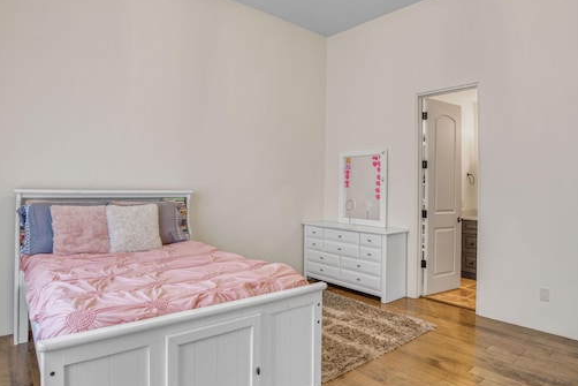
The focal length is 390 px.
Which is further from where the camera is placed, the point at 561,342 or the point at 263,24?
the point at 263,24

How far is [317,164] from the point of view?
515cm

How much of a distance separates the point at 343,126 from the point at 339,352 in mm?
3008

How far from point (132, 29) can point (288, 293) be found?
9.56ft

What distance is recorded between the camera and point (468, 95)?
545 centimetres

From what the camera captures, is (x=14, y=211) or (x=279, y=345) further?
(x=14, y=211)

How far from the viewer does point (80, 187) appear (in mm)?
3289

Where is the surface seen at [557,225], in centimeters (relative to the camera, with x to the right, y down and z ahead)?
(221, 27, 317)

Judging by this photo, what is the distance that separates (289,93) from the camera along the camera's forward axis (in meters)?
4.83

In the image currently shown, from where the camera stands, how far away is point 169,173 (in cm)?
381

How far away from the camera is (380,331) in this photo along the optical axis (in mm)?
3169

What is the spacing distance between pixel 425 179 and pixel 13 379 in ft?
12.7

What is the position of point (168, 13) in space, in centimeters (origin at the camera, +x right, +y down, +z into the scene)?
(-116, -173, 380)

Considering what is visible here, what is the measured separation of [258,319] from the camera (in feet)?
6.20

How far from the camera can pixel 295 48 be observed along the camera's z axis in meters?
4.88

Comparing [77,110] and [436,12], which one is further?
[436,12]

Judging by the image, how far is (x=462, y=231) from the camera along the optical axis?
16.8 ft

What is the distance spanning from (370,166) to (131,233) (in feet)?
9.19

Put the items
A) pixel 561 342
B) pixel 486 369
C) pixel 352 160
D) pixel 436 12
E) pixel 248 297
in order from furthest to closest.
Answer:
1. pixel 352 160
2. pixel 436 12
3. pixel 561 342
4. pixel 486 369
5. pixel 248 297

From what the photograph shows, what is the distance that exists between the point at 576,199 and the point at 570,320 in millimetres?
973

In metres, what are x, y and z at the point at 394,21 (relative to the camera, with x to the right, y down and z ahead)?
(1.18, -1.91, 4.38)

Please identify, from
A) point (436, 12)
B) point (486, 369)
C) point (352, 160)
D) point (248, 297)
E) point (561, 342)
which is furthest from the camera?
point (352, 160)

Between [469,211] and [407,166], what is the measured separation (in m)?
2.02
